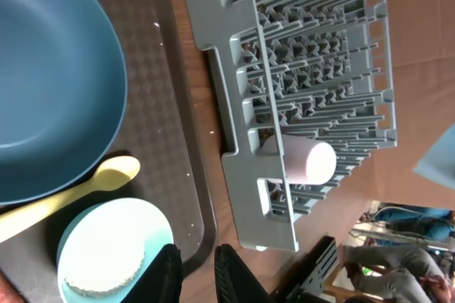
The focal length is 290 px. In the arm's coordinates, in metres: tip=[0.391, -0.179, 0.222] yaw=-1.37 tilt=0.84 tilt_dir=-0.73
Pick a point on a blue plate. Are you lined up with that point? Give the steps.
Blue plate: at (19, 82)
Where the gripper would land, going straight down: (46, 199)
Gap right in the picture ≈ -0.012 m
Gap up in the picture ≈ 0.100 m
Picture right, in the arm's axes = (cos(yaw), sin(yaw)) = (cos(-1.37), sin(-1.37)) = (0.199, -0.980)
Picture up, in the arm's axes = (-sin(yaw), cos(yaw)) = (0.980, 0.199)
Move = gap right * picture right + gap up * picture up = -0.012 * (0.199, -0.980) + 0.100 * (0.980, 0.199) = (0.096, 0.032) m
New position = tip + move = (0.391, -0.179) + (0.096, 0.032) = (0.487, -0.147) m
Distance to move = sqrt(0.096^2 + 0.032^2) = 0.101 m
Lined up (within 0.02 m)? 0.101 >= 0.02, so no
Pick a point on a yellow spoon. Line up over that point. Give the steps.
Yellow spoon: at (119, 169)
Where the gripper would land, going straight down: (46, 199)
Gap right in the picture ≈ 0.081 m
Gap up in the picture ≈ 0.022 m
Picture right, in the arm's axes = (cos(yaw), sin(yaw)) = (cos(-1.37), sin(-1.37)) = (0.199, -0.980)
Picture up, in the arm's axes = (-sin(yaw), cos(yaw)) = (0.980, 0.199)
Move = gap right * picture right + gap up * picture up = 0.081 * (0.199, -0.980) + 0.022 * (0.980, 0.199) = (0.038, -0.075) m
New position = tip + move = (0.391, -0.179) + (0.038, -0.075) = (0.429, -0.254) m
Distance to move = sqrt(0.038^2 + (-0.075)^2) = 0.084 m
Lined up to begin with (within 0.02 m)? 0.084 >= 0.02, so no
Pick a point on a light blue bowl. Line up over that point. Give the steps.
Light blue bowl: at (140, 218)
Where the gripper would land, going straight down: (46, 199)
Gap right in the picture ≈ 0.100 m
Gap up in the picture ≈ -0.032 m
Picture right, in the arm's axes = (cos(yaw), sin(yaw)) = (cos(-1.37), sin(-1.37)) = (0.199, -0.980)
Picture up, in the arm's axes = (-sin(yaw), cos(yaw)) = (0.980, 0.199)
Move = gap right * picture right + gap up * picture up = 0.100 * (0.199, -0.980) + (-0.032) * (0.980, 0.199) = (-0.011, -0.104) m
New position = tip + move = (0.391, -0.179) + (-0.011, -0.104) = (0.380, -0.283) m
Distance to move = sqrt((-0.011)^2 + (-0.104)^2) = 0.105 m
Lined up to begin with (within 0.02 m)? 0.105 >= 0.02, so no
